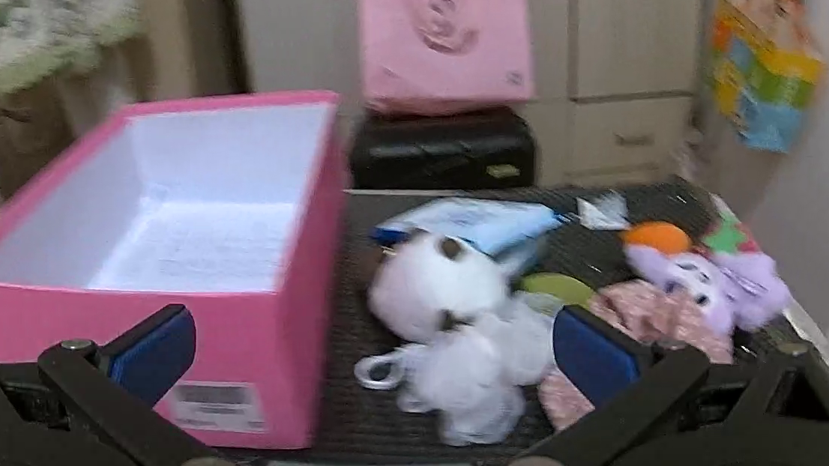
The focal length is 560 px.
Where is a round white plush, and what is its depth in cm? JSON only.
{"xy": [421, 283], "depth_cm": 31.4}
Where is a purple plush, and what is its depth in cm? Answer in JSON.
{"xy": [737, 290], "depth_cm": 29.4}
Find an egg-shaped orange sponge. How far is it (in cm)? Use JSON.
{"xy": [662, 235], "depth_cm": 36.5}
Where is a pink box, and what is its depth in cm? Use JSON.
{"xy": [209, 205], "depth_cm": 52.3}
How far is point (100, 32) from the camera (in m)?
1.022
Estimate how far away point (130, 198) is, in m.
0.495
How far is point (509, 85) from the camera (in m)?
1.000
